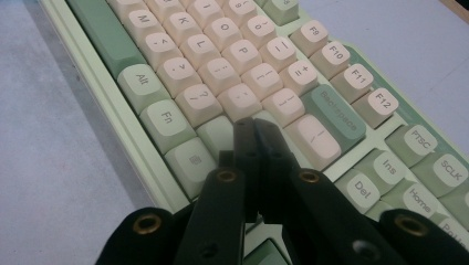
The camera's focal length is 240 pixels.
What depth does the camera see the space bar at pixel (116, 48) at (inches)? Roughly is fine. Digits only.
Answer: 5
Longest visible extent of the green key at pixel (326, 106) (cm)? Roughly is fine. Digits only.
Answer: 3
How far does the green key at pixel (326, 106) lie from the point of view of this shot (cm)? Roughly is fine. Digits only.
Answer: 12
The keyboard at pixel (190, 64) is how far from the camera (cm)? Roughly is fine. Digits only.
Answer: 12
